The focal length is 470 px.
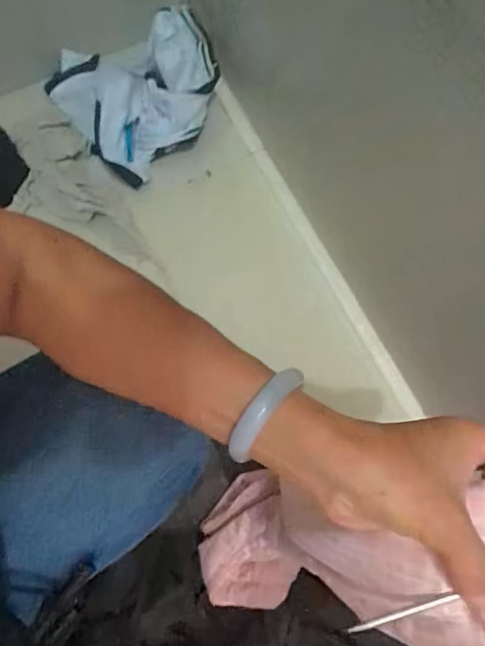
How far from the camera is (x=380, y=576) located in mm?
269

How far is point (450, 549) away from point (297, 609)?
0.392m

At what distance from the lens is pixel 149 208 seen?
28.46 inches

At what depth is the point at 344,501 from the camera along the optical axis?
23.3 centimetres

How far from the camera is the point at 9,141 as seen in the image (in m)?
0.745

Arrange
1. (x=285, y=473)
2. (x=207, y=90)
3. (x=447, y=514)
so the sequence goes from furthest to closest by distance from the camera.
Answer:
(x=207, y=90) → (x=285, y=473) → (x=447, y=514)

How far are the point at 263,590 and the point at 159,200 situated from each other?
54.7 cm

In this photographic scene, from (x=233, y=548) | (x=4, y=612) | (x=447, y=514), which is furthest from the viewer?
(x=233, y=548)

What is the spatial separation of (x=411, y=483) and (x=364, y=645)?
1.389 feet

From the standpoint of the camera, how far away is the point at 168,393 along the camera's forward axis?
0.880ft

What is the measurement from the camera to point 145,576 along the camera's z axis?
52.6cm

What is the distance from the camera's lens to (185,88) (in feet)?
2.331

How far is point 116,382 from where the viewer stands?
0.285 metres

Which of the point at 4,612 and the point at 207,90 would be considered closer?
the point at 4,612

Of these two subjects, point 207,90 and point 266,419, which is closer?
point 266,419

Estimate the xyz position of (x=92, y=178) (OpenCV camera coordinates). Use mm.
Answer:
(-234, -225, 732)

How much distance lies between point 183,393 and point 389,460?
112 mm

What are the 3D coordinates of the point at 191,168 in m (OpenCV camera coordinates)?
(-0.081, -0.246, 0.753)

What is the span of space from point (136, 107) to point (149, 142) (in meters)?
0.064

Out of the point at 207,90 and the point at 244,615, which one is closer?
the point at 244,615

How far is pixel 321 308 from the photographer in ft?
2.156

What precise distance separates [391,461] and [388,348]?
0.456 metres

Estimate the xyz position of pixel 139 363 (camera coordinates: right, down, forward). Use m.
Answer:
(-0.059, 0.023, 0.271)
